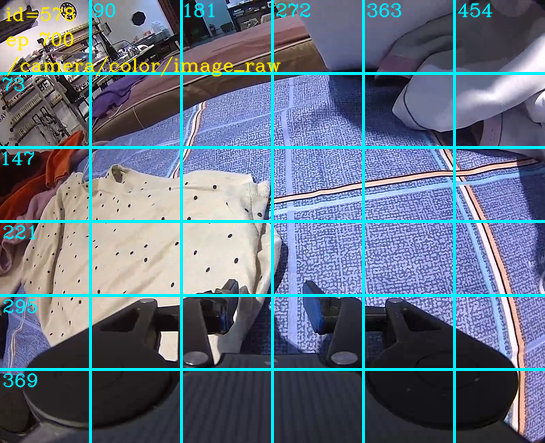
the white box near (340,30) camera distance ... 233 mm.
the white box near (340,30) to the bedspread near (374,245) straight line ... 250 mm.
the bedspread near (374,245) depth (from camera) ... 188 mm.
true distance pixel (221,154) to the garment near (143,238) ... 144 mm.
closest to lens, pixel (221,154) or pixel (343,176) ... Pixel (343,176).
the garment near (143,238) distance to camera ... 267 mm.
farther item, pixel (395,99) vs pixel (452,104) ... Pixel (395,99).
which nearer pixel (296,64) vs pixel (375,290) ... Pixel (375,290).
